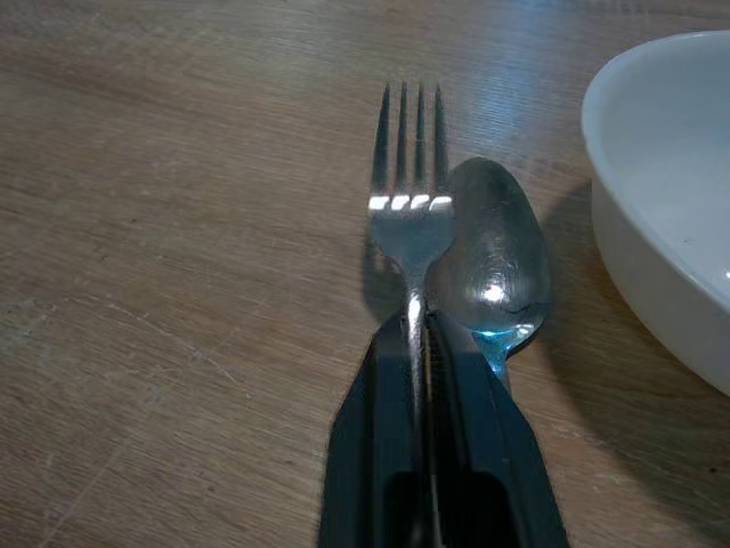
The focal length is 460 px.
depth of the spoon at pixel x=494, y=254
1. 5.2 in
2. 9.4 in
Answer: 1
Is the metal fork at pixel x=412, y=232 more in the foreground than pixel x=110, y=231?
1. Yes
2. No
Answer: 1
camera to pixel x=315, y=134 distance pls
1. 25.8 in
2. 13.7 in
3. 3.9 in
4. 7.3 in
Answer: 4
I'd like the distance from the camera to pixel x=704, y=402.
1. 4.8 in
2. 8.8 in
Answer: 1
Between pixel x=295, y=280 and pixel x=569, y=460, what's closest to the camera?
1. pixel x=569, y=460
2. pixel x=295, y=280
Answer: 1
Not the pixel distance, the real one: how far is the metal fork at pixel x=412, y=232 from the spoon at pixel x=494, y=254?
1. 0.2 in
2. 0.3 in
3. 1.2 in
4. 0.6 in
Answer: 3
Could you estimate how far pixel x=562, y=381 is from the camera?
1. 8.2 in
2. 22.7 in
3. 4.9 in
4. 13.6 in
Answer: 3
